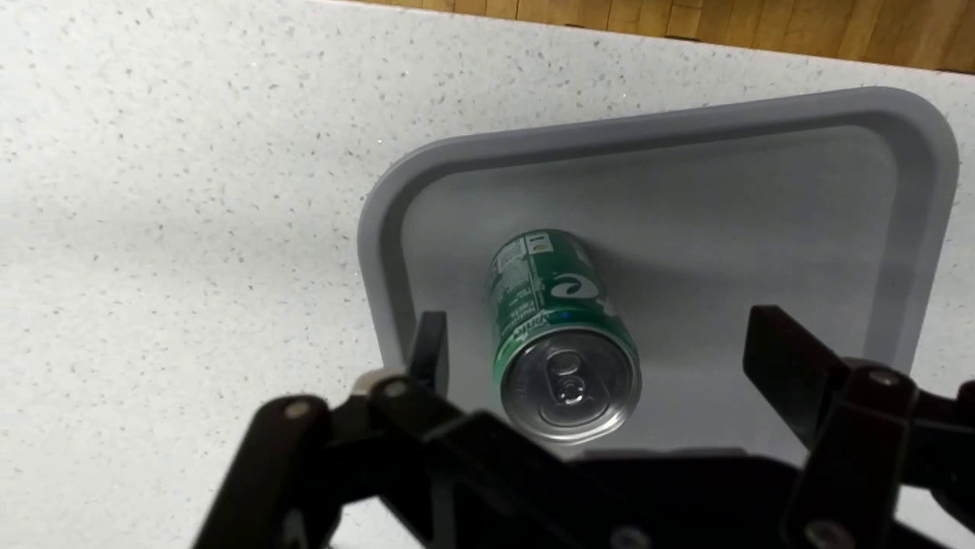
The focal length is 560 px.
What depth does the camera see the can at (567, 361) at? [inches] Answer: 8.1 inches
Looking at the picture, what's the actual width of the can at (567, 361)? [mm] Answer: 50 millimetres
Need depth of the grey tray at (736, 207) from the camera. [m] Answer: 0.296 metres
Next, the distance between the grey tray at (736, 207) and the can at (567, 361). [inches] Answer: 6.0 inches
